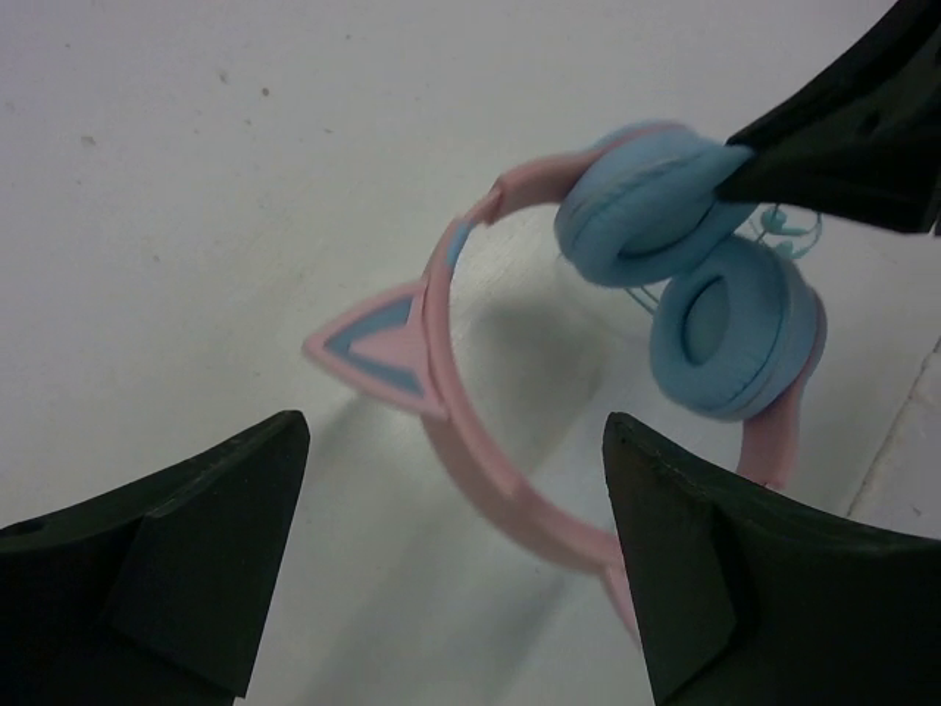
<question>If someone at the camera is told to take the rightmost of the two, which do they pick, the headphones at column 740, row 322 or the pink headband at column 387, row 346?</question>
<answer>The headphones.</answer>
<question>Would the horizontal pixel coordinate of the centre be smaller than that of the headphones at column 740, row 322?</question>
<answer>Yes.</answer>
